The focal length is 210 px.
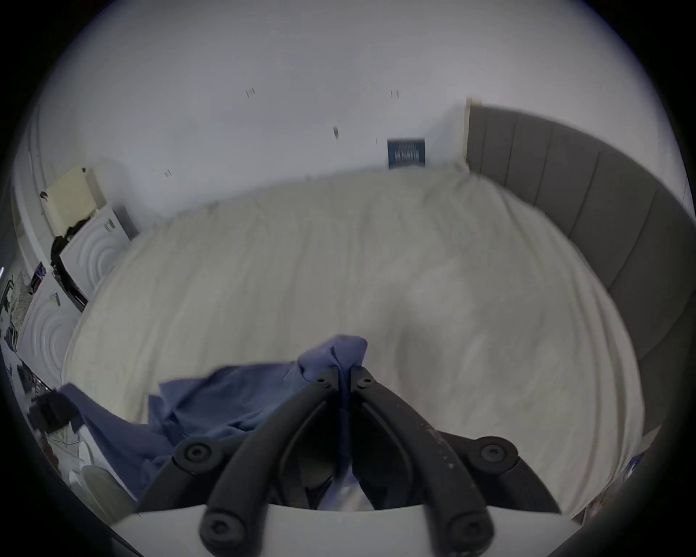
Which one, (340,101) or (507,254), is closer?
(507,254)

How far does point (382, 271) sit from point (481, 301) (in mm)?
173

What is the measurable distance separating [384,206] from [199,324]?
0.506 m

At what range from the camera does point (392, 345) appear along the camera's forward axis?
0.261m

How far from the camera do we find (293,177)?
0.894m

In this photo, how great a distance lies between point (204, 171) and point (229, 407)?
112.4 centimetres

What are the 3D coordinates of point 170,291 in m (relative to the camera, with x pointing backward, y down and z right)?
(-0.401, 0.031, -0.459)

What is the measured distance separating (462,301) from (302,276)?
27.8 cm

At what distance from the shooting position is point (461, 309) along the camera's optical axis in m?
0.275

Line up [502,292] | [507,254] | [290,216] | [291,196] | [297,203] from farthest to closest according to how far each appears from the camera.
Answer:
[291,196]
[297,203]
[290,216]
[507,254]
[502,292]

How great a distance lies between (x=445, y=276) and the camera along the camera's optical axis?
1.049ft

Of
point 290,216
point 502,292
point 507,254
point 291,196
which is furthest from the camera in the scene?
point 291,196

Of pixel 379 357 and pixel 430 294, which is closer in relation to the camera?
pixel 379 357

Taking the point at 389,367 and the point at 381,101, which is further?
the point at 381,101

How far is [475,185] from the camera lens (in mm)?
553

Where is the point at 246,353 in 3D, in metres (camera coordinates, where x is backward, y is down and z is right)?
(-0.277, 0.114, -0.156)

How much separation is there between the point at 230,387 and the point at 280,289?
0.614 ft

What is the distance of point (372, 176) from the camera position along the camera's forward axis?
0.717m

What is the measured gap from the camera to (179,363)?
0.870 ft

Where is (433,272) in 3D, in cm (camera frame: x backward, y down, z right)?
(-33.1, -1.1, 14.5)

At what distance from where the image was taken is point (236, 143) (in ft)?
2.435

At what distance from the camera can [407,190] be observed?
579mm

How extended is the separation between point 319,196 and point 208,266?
40.2 centimetres
